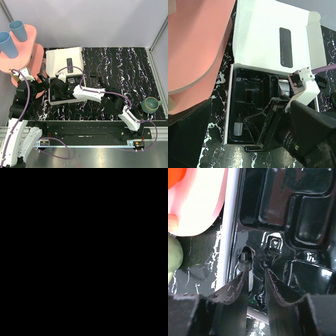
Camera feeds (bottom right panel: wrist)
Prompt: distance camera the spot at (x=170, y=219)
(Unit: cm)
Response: The spot at (x=170, y=219) sits about 23.4 centimeters away.

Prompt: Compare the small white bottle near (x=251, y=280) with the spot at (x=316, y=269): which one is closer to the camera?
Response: The spot at (x=316, y=269) is closer.

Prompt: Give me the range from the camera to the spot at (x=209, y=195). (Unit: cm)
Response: Maybe 21.0 centimeters.

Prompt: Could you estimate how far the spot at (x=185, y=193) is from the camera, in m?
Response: Estimated at 0.228 meters.

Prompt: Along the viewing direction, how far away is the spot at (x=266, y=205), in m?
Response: Maybe 0.185 meters.

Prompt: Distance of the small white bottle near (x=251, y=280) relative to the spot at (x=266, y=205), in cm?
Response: Best guess: 10.2 centimeters.

